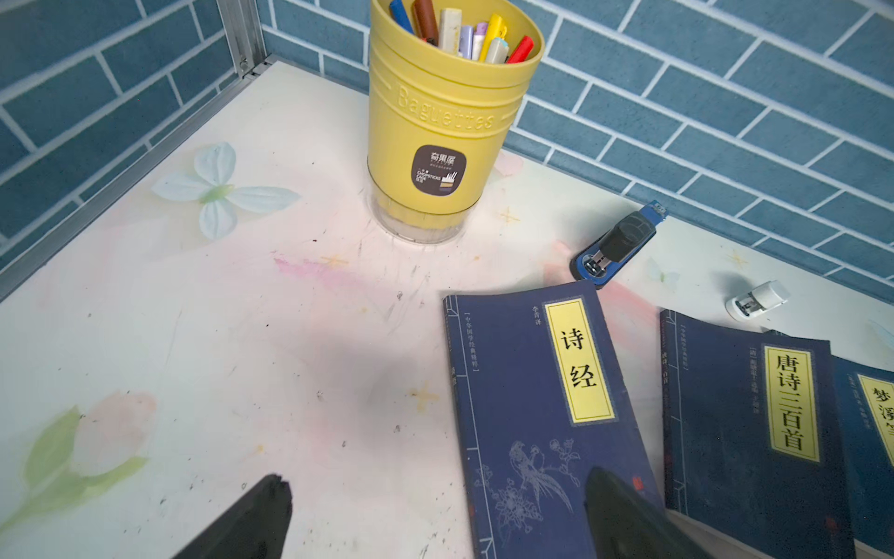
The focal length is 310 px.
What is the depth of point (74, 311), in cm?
21.7
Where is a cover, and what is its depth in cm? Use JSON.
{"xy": [545, 412], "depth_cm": 23.7}
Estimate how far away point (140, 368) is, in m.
0.209
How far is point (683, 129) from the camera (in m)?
0.372
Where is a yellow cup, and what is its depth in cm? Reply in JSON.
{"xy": [445, 101], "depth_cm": 19.0}
